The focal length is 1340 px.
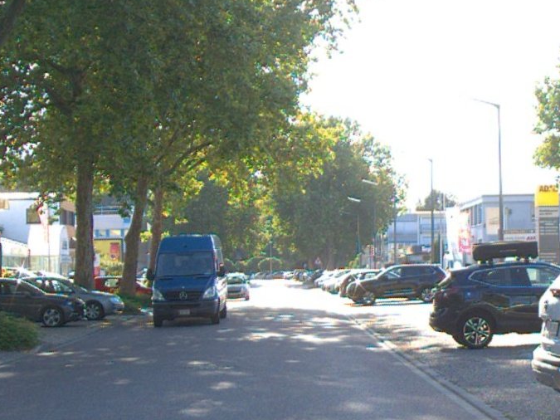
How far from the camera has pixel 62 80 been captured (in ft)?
182

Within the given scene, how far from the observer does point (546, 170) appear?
71.0 meters

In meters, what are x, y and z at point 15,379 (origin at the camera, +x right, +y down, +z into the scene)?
(-3.84, 2.35, 19.53)

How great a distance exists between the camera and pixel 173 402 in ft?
47.5

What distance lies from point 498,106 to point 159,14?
33.3 metres

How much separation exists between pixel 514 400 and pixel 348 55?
3729 cm

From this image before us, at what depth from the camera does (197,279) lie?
40087 millimetres

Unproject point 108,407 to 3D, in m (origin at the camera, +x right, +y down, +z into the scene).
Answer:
(-1.79, 1.97, 14.04)

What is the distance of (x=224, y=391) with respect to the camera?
53.4ft

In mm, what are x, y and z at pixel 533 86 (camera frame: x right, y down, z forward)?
(13728, -6343, 72348)

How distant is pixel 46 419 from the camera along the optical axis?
13.0 meters

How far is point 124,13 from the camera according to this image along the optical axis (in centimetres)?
2841

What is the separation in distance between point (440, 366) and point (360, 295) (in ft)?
131

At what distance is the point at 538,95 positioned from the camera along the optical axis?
7215 cm

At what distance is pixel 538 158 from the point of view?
2824 inches
